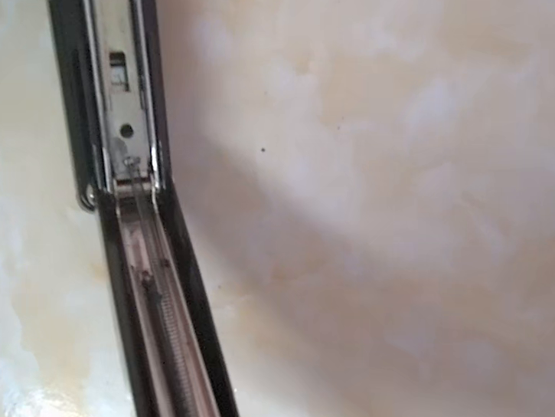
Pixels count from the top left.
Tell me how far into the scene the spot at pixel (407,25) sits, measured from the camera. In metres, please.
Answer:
Around 0.179 metres.
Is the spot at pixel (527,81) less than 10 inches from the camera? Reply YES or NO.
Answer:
YES
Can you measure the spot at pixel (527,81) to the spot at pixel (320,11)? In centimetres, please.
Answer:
It comes to 6.8 centimetres.
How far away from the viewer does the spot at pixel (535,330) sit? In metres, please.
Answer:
It's about 0.166 metres away.
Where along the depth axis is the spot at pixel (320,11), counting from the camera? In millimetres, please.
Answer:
Roughly 182 millimetres from the viewpoint.
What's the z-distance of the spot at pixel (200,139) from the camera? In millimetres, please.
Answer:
Around 182 millimetres.
